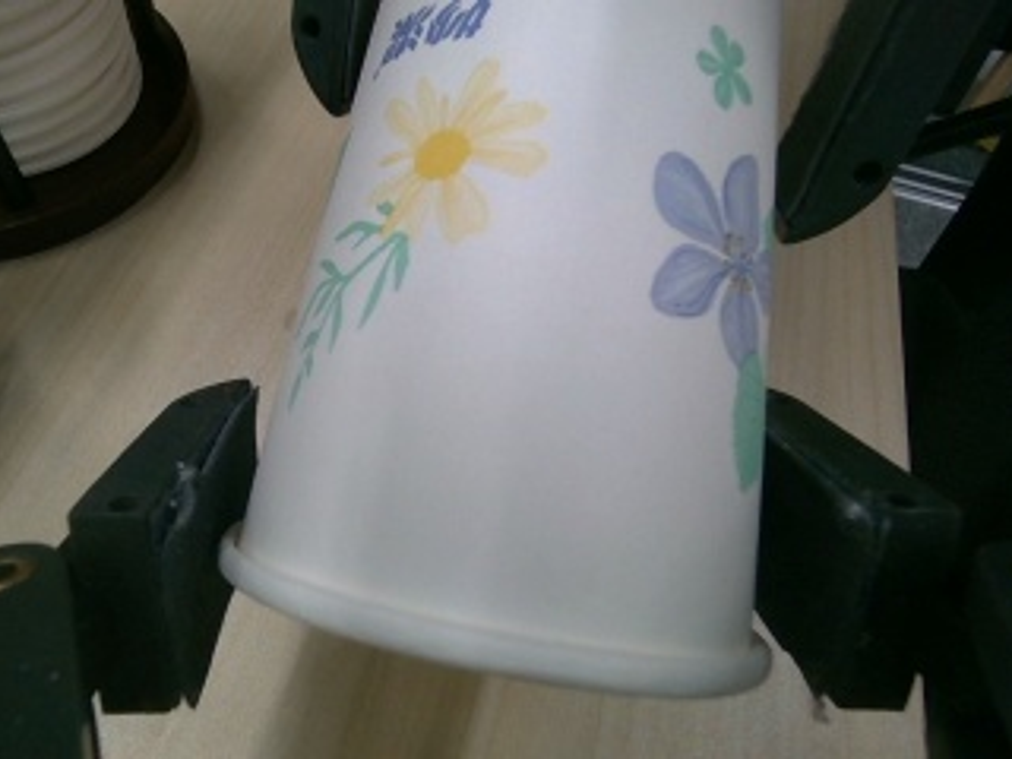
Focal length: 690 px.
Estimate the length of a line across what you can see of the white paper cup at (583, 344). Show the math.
True span ≈ 4.3 cm
Edges: (295, 340), (763, 348)
Span in pixels = √((763 − 295)² + (348 − 340)²) = 468 px
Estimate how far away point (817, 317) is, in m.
0.184
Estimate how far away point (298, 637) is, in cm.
13.3
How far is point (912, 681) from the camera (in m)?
0.066
